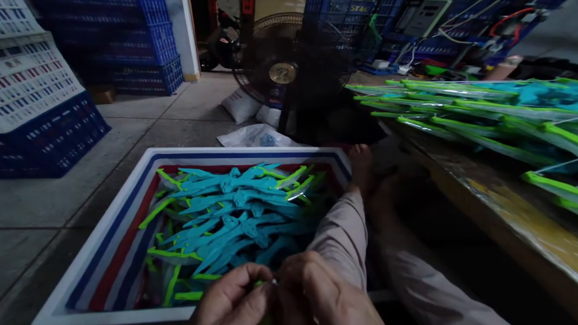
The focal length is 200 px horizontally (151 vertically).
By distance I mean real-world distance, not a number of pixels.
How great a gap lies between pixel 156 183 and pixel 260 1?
5427mm

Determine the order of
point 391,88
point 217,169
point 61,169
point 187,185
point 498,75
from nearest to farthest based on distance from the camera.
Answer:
point 391,88, point 187,185, point 217,169, point 61,169, point 498,75

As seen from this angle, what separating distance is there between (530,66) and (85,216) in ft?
11.626

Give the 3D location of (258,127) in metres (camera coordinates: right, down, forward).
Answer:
(-0.220, -0.327, 1.393)

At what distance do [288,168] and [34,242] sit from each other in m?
1.200

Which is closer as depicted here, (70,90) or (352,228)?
(352,228)

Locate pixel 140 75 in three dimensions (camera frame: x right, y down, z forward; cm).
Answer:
(-152.9, -117.4, 175.1)

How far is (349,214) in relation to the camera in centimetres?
60.9

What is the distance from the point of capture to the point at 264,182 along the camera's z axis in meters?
0.849

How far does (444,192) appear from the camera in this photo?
543 mm

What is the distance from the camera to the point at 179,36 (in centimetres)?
173.8

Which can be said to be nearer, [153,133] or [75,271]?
[75,271]

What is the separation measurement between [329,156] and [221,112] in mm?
1344

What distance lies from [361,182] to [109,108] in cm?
227.1

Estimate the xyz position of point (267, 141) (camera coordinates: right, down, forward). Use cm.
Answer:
(-13.8, -17.5, 121.4)

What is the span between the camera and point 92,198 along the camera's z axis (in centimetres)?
102.1

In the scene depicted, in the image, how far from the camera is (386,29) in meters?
1.070

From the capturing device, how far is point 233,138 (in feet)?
4.732

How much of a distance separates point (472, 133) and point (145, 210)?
1.074 metres

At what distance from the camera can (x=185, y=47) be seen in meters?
1.874

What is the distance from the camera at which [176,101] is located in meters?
1.946

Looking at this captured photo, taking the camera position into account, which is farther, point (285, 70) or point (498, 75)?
point (498, 75)

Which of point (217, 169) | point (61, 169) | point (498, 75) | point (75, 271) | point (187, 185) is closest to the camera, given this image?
point (75, 271)
